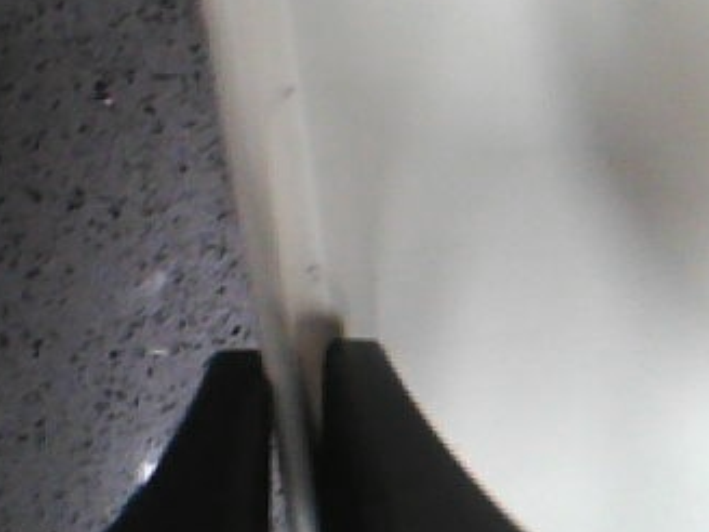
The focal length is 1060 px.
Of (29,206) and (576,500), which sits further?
(29,206)

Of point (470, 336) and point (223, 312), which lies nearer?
point (470, 336)

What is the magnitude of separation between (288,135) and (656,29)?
0.152 feet

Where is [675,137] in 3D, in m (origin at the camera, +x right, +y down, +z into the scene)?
(0.040, -0.016, 0.136)

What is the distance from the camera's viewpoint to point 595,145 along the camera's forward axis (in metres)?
0.135

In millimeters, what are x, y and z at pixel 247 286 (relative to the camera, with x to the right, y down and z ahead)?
(-23, 4, 227)

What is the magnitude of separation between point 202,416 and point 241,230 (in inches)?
5.01

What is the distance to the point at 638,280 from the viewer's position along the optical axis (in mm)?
143

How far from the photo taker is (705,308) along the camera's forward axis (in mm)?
146

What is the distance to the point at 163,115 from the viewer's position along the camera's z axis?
22.0 cm

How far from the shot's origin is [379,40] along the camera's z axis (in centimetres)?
12.6

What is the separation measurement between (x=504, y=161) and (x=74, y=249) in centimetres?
11.6

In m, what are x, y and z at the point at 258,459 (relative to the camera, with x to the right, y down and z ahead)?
(-0.008, 0.016, 0.093)

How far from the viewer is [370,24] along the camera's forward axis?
12.5 cm

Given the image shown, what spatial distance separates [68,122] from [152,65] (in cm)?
2.1

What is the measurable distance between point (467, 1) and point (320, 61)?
0.019 m

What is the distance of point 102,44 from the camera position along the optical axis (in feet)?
0.707

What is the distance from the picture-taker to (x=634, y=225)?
5.52 inches

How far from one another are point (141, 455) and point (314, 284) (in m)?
0.108

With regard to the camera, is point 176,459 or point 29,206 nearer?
point 176,459

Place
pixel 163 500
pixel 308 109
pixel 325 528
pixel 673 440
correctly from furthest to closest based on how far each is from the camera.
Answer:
pixel 673 440 > pixel 308 109 > pixel 325 528 > pixel 163 500

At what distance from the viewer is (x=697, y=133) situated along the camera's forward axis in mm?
136

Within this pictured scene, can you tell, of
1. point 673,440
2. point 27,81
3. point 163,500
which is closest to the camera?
point 163,500
